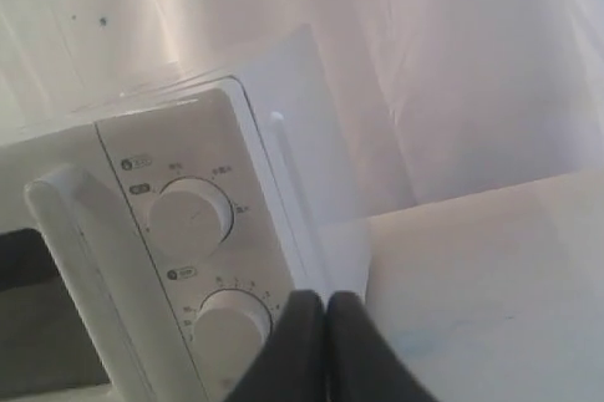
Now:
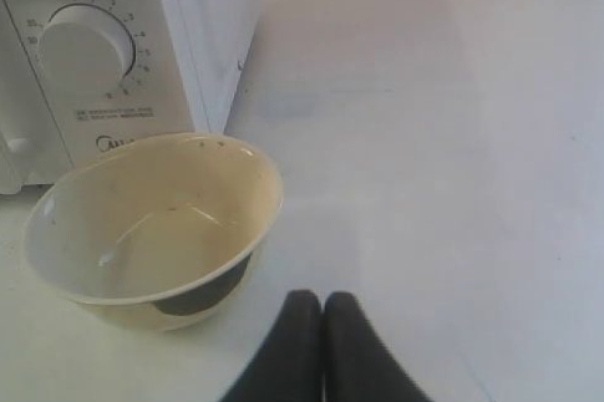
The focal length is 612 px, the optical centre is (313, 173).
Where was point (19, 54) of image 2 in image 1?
[176, 336]
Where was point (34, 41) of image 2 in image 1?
[188, 323]
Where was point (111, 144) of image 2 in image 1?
out of view
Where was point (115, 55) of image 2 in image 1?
[256, 330]
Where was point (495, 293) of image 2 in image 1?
out of view
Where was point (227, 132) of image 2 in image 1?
hidden
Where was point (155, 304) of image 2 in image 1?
out of view
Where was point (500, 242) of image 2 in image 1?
out of view
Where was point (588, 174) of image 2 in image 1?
out of view
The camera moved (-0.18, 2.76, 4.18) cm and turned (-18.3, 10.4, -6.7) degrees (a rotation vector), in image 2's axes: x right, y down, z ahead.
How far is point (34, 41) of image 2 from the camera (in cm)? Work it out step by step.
Match in image 1: (188, 323)
Lens distortion: small
Corrected for the turn = (188, 323) rotated by (18.3, -10.4, 6.7) degrees = (64, 104)
Parallax in y = 104 - 41 = 63 px
Pixels from centre = 104 - 173 = -69 px
Depth = (focal length × move down - pixels from centre × move ahead) / parallax = (612 × 2.76 - (-69) × 4.18) / 63 = (1689.12 - (-288.42)) / 63 = 1977.54 / 63 = 31.4 cm
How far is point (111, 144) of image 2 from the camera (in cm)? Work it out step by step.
Match in image 1: out of view, so can't triangulate
Depth ≈ 36.1 cm
